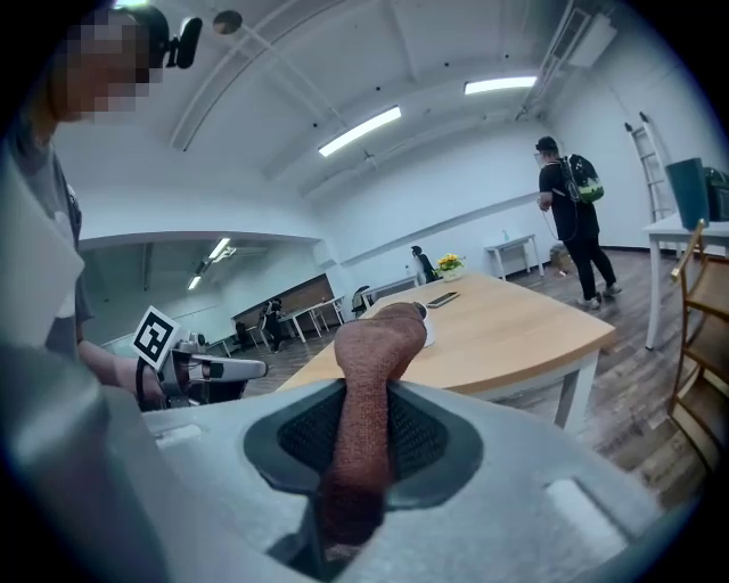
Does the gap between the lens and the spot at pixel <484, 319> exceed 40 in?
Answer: No
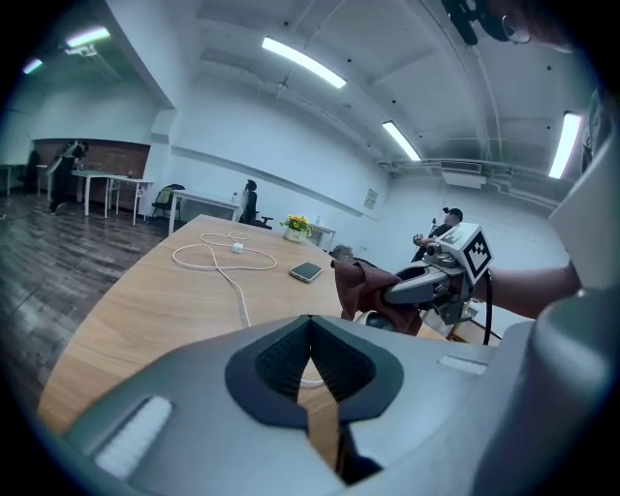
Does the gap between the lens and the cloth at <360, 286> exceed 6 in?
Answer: Yes
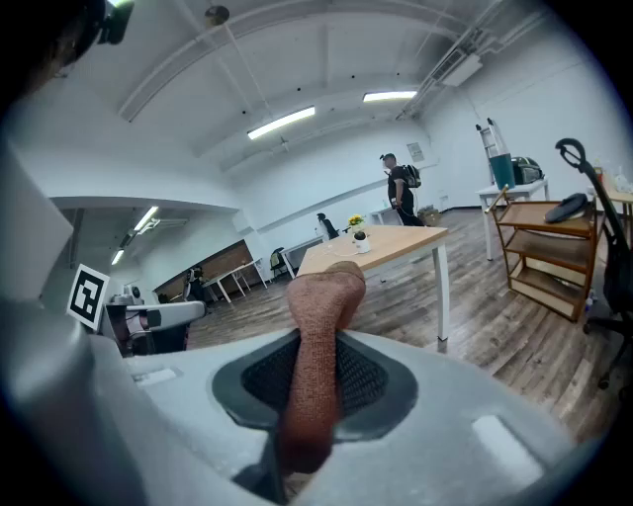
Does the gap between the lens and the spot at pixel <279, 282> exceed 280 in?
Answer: No
